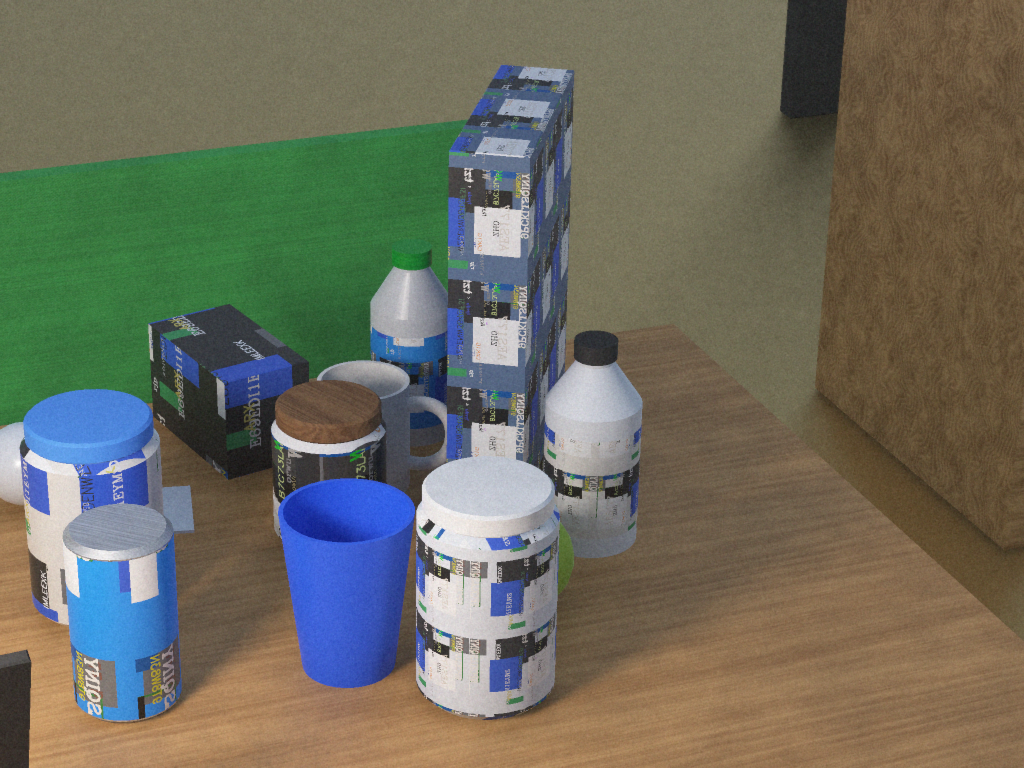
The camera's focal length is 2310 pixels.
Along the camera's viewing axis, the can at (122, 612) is 1.4 m out.
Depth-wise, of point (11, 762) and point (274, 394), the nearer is point (11, 762).
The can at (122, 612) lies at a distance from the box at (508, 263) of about 0.3 m.
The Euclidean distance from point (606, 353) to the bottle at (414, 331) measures 0.2 m.
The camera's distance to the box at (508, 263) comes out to 1.5 m.
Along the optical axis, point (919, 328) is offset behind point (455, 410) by 1.8 m.
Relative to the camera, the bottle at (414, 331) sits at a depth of 1.7 m.
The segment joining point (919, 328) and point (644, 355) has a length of 1.6 m.
